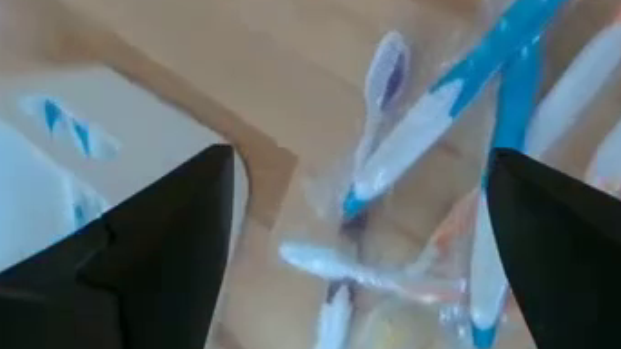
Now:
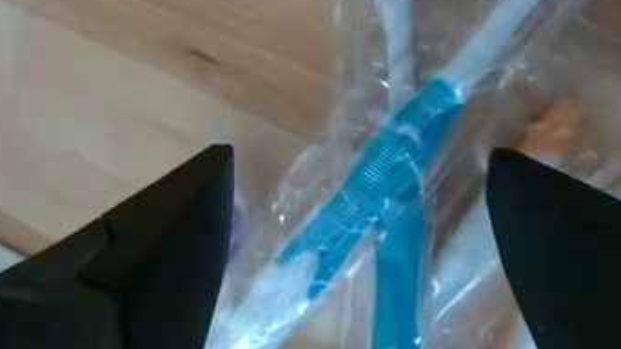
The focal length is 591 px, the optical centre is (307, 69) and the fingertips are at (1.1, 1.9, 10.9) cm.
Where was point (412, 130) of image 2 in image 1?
out of view
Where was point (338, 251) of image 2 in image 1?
[476, 82]
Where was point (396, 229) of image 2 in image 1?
[520, 67]
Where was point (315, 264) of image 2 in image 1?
[458, 91]
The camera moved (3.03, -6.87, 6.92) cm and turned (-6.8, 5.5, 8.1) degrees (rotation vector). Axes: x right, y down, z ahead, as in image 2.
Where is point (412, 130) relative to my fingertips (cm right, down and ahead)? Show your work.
Same point in image 1: out of view, so can't triangulate
Depth: about 12.1 cm
Right of the camera = (x - centre x) * depth / focal length = (412 - 307) * 12.1 / 591 = 2.1 cm
Down from the camera = (y - centre y) * depth / focal length = (130 - 69) * 12.1 / 591 = 1.2 cm
Offset = (right, down, depth) - fingertips = (2.1, 1.2, 12.1) - (1.1, 1.9, 10.9) = (1.0, -0.7, 1.2) cm
Between the fingers? maybe
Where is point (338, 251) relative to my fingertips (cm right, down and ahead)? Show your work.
Same point in image 1: (476, 82)
Lens distortion: small
Corrected for the turn = (476, 82) rotated by (6.8, -5.5, -8.1) degrees = (412, -7)
Disparity in y = -7 - 251 = -258 px
Pixels from centre = -7 - 69 = -76 px
Depth = (focal length * move down - pixels from centre * move ahead) / disparity = (591 * (-6.87) - (-76) * 6.92) / (-258) = (-4060.17 - (-525.92)) / (-258) = -3534.25 / (-258) = 13.7 cm
Right of the camera = (x - centre x) * depth / focal length = (338 - 307) * 13.7 / 591 = 0.7 cm
Down from the camera = (y - centre y) * depth / focal length = (251 - 69) * 13.7 / 591 = 4.2 cm
Offset = (right, down, depth) - fingertips = (0.7, 4.2, 13.7) - (1.1, 1.9, 10.9) = (-0.4, 2.3, 2.8) cm
Between the fingers? no
